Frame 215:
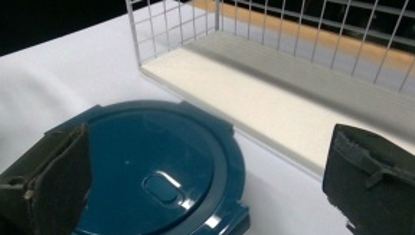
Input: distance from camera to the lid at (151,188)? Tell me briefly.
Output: Roughly 18.5 cm.
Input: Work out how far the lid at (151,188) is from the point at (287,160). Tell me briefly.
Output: approx 15.3 cm
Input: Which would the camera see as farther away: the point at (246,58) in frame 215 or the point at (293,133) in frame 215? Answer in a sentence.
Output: I think the point at (246,58) in frame 215.
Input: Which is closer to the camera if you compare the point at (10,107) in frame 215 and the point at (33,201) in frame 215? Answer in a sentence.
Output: The point at (33,201) in frame 215 is closest.
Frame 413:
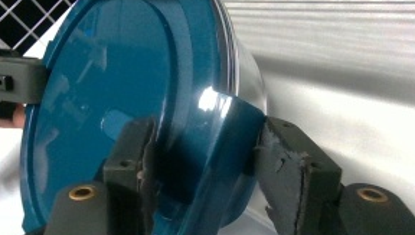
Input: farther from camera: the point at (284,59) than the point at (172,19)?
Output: Yes
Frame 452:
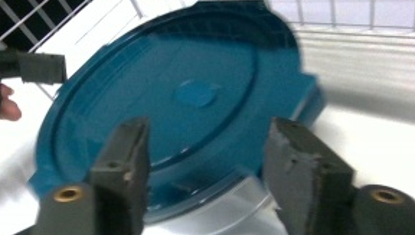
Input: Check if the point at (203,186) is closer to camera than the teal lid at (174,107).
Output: Yes
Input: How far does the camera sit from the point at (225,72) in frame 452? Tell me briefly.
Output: Estimated at 14.9 cm.
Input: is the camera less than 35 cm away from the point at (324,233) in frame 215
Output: Yes
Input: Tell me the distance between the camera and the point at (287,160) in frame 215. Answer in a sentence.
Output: That's 29.5 cm.
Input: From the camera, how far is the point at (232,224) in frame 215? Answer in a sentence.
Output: The depth is 16.9 cm.
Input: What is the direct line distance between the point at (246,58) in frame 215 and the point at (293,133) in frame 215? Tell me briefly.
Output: Close to 15.3 cm.
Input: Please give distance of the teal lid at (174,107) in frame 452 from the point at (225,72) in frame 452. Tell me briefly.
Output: Roughly 2.9 cm in a straight line.
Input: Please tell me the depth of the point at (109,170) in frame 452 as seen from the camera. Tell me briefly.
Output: About 6.4 cm.
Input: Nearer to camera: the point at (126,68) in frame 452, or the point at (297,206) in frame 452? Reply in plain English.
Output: The point at (297,206) in frame 452, by the look of it.
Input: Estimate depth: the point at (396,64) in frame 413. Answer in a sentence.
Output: I'd estimate 17.2 cm.
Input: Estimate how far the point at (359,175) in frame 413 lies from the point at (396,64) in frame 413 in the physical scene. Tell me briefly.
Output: roughly 6.6 cm
